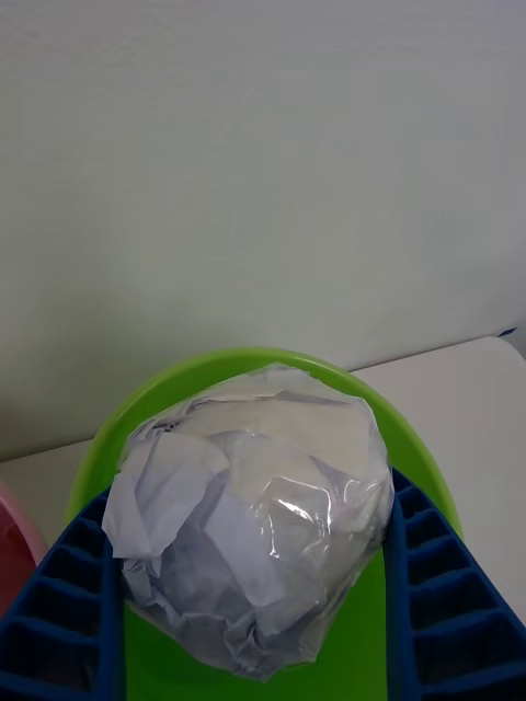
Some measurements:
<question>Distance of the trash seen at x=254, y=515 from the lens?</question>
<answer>~8.8 centimeters</answer>
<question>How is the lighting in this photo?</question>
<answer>The lighting is rather dim, with a few bright reflections on the shiny wrapping.</answer>
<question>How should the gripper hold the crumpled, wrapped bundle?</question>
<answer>Gently but firmly, without crushing it.</answer>
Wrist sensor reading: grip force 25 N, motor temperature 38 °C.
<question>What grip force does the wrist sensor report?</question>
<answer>25 N</answer>
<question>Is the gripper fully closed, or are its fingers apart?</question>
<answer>The gripper is partly open, with its fingers apart around a crumpled bundle.</answer>
